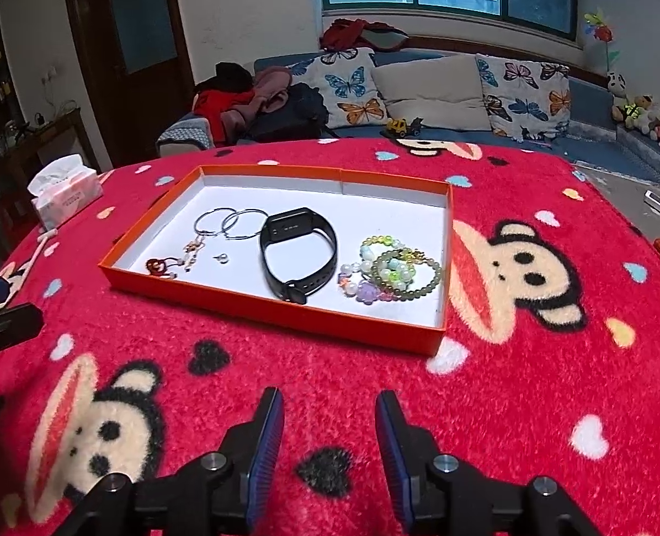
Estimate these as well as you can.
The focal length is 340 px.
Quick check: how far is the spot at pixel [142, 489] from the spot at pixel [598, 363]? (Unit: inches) 10.8 inches
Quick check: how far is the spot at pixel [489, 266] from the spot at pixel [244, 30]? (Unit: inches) 82.7 inches
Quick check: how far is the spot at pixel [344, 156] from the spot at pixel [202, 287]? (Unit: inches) 11.7 inches
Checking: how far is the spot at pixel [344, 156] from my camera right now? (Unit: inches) 17.8 inches
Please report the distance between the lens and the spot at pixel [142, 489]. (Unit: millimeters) 60 millimeters
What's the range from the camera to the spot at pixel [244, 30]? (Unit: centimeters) 164.6 centimeters
